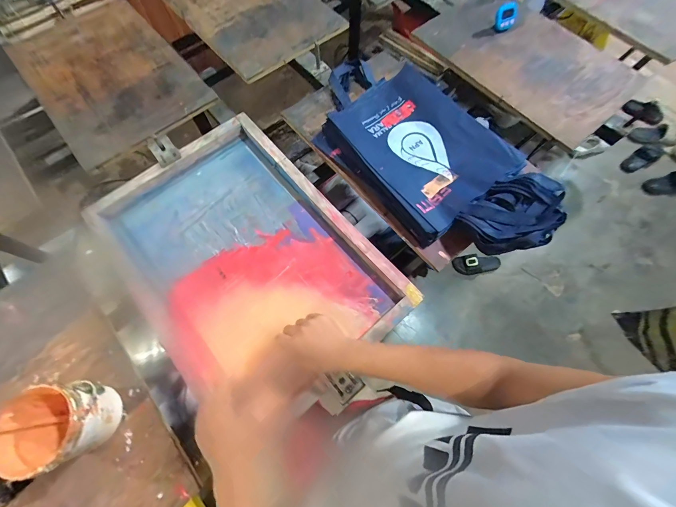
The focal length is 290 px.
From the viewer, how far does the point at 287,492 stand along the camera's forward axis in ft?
1.399

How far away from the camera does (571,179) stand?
1892 millimetres

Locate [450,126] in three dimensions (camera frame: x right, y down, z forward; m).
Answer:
(0.288, -0.325, 0.755)

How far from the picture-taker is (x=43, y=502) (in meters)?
0.529

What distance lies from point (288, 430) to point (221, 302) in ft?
0.962

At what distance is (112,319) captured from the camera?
2.075 feet

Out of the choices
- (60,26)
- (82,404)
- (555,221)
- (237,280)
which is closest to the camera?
(82,404)

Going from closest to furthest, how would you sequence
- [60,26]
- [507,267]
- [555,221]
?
[555,221] → [60,26] → [507,267]

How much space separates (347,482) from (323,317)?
0.233 m

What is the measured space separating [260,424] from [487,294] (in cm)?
144.0

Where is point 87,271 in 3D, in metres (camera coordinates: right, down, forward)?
(-0.558, 0.040, 0.658)

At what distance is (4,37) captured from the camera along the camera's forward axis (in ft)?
4.630

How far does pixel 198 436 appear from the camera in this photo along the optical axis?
43.2 centimetres

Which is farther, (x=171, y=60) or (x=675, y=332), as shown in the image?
(x=675, y=332)

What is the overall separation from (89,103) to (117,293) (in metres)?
0.623

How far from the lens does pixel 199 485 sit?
531 millimetres

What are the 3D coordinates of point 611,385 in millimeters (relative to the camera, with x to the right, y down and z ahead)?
(240, 116, 259)

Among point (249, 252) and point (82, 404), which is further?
point (249, 252)

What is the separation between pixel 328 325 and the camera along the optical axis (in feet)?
1.576

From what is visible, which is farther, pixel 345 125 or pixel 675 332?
pixel 675 332

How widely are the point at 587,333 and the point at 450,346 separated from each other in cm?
67.8

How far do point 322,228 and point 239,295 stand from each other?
0.785 feet

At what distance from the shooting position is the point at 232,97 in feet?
6.172
